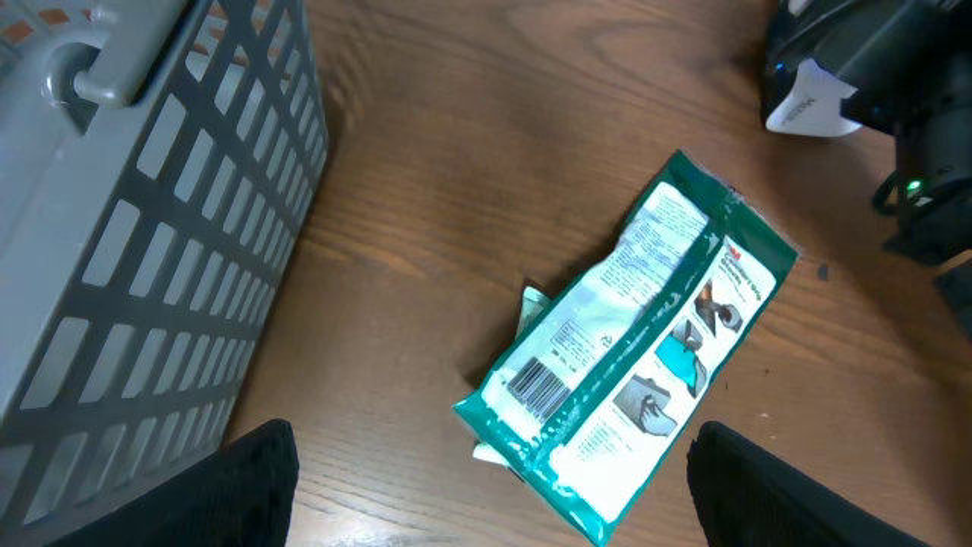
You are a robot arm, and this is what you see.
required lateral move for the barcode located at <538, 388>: right
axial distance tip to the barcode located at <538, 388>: 8.0 inches
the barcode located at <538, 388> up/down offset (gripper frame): 5.9 inches down
